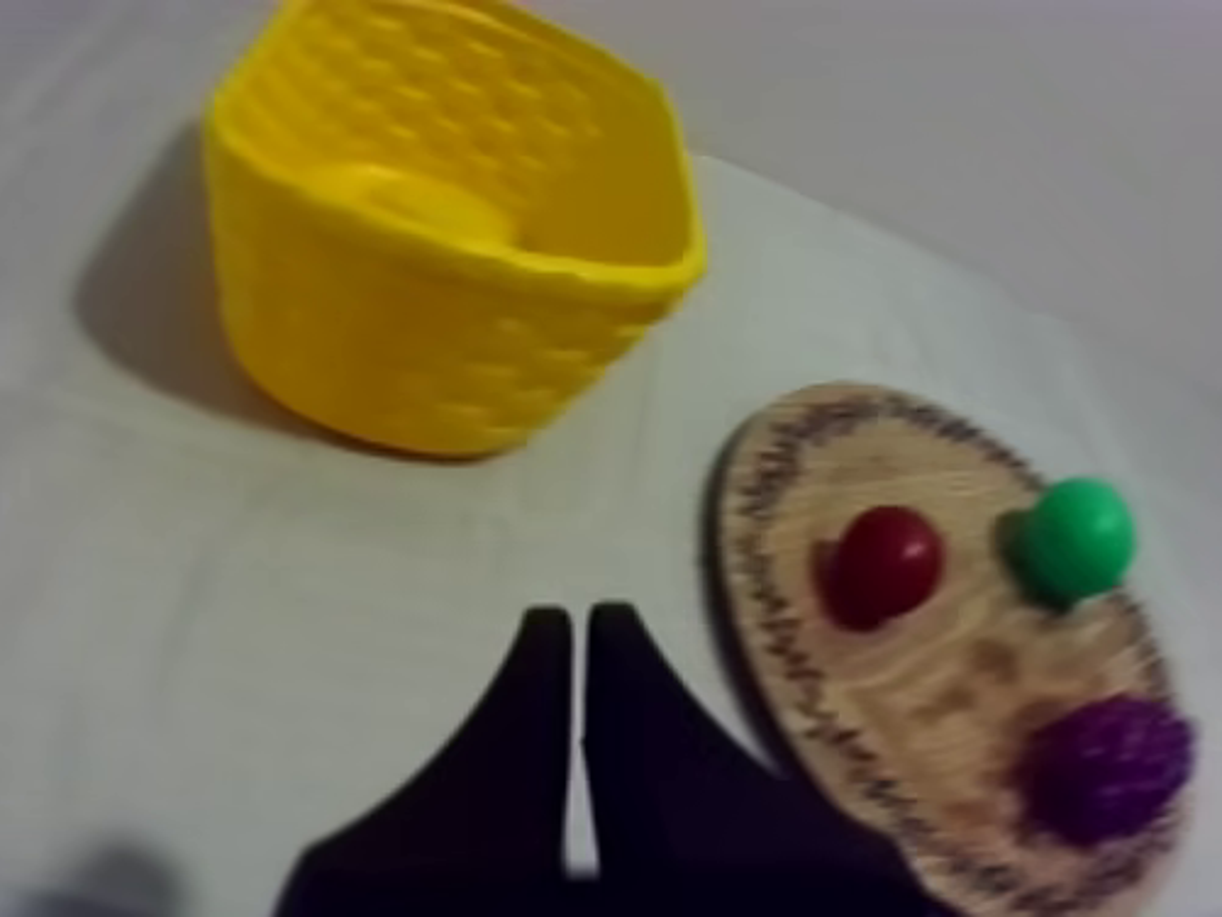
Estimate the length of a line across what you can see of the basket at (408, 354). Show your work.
True size: about 18.4 cm
Edges: (210, 229), (701, 229)
Size in pixels = 701 - 210 = 491 px
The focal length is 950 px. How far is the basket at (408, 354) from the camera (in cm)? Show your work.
Depth = focal length * true size / size in pixels = 950 * 18.4 / 491 = 35.6 cm
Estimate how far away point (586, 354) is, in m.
0.353
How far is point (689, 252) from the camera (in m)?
0.344
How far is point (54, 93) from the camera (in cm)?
45.8
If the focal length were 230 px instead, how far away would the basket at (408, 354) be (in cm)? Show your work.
Depth = focal length * true size / size in pixels = 230 * 18.4 / 491 = 8.6 cm
